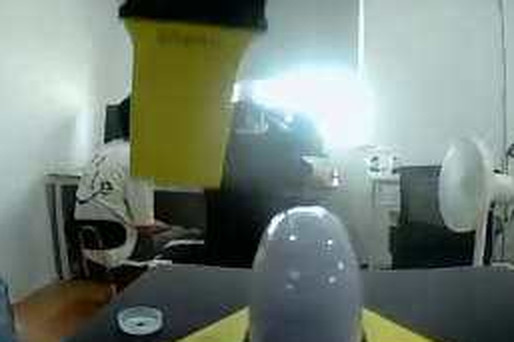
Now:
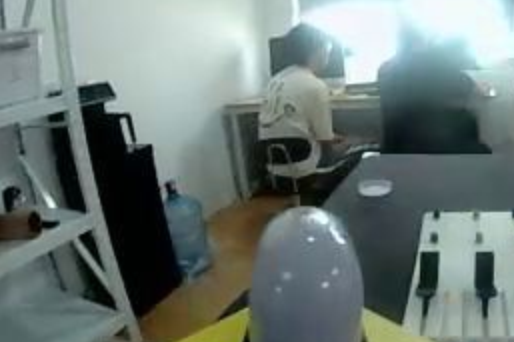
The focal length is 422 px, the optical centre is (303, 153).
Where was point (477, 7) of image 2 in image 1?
[334, 87]
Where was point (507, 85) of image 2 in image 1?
[353, 174]
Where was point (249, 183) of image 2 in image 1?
[69, 263]
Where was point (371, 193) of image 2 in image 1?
[134, 328]
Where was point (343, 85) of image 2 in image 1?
hidden
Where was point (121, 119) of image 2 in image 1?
out of view
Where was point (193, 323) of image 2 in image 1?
out of view
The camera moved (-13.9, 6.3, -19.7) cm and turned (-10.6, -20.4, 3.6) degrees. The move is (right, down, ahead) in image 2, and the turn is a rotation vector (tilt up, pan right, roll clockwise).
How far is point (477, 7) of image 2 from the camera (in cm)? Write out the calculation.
In image 1: (334, 87)
Lens distortion: too large to triangulate
Estimated depth ≈ 266.4 cm
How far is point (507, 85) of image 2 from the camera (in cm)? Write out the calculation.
In image 1: (353, 174)
Lens distortion: too large to triangulate
Estimated depth ≈ 242.2 cm
